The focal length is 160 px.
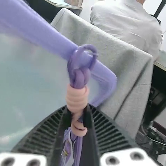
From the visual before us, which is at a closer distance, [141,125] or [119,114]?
[119,114]

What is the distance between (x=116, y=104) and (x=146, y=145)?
1155 millimetres

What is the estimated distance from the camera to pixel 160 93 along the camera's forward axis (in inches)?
71.26

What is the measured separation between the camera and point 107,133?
96mm

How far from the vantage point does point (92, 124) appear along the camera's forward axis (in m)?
0.108

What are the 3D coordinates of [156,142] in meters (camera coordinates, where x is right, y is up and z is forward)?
(0.724, -0.590, 1.547)

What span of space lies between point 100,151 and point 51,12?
2.249 metres

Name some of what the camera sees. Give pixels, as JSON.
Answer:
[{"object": "purple knotted cord", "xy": [80, 67]}, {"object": "pouch", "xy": [19, 79]}]

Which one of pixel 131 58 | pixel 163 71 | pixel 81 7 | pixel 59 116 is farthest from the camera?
pixel 81 7

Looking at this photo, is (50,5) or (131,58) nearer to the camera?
(131,58)

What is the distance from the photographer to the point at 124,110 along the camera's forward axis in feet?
2.036

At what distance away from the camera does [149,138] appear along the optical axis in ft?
5.248

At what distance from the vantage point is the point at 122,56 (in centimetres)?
56.1

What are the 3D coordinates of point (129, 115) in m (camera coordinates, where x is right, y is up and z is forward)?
(0.191, -0.134, 0.640)

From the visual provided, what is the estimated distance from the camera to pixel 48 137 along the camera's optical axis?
0.312 ft

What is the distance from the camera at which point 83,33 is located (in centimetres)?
62.8

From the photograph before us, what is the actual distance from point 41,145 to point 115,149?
0.134 ft

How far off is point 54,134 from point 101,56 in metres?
0.518
